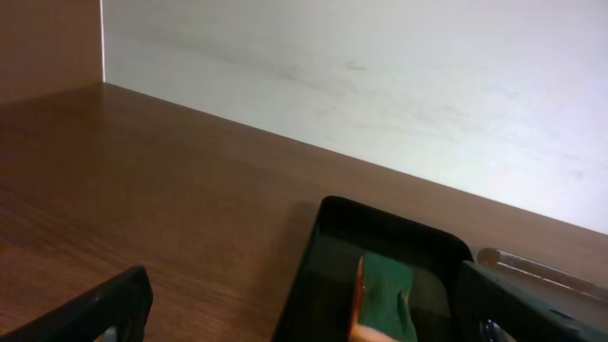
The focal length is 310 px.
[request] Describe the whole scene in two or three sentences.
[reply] A black tray sits on a brown wooden surface in front of a plain white wall, with a green and orange item inside it. Part of another object is visible at the right edge, beside the tray. Dark gripper fingers show at the lower left and lower right corners.
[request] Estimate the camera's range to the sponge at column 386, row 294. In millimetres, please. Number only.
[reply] 294
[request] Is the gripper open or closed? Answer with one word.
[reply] Open
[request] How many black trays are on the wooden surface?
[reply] There is one black tray.
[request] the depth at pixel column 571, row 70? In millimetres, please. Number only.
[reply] 507
